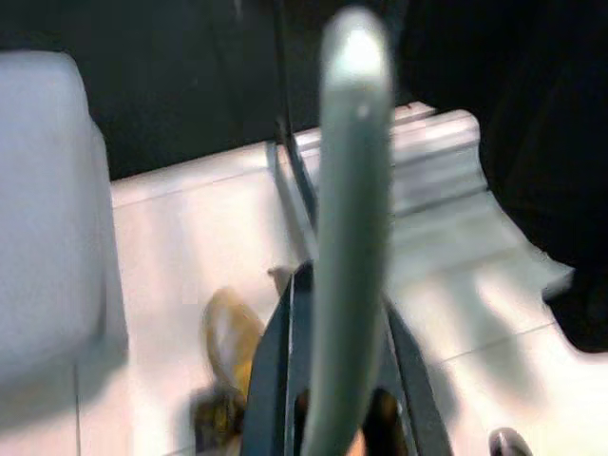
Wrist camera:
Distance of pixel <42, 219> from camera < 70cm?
Yes

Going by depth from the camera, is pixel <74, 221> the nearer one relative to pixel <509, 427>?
Yes

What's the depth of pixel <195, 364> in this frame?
78cm

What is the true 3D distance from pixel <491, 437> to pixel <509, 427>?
4cm

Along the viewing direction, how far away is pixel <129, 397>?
76cm

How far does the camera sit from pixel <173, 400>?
75cm

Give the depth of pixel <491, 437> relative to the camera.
72cm

